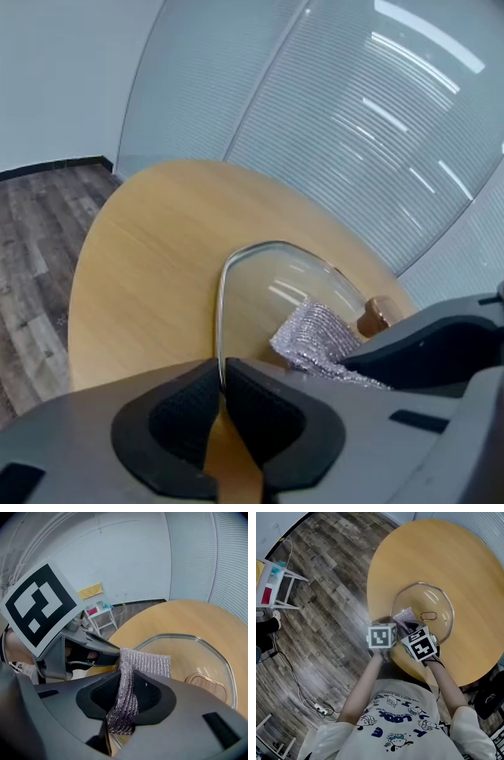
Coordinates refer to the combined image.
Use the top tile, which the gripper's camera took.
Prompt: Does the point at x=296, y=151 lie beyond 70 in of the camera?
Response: No.

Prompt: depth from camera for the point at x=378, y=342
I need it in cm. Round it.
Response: 10 cm.

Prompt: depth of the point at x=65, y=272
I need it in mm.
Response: 633 mm.

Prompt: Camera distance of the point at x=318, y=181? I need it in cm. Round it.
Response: 83 cm.

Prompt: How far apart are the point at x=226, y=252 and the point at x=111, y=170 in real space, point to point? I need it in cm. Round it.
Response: 191 cm.

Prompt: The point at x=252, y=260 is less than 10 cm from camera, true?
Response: No.

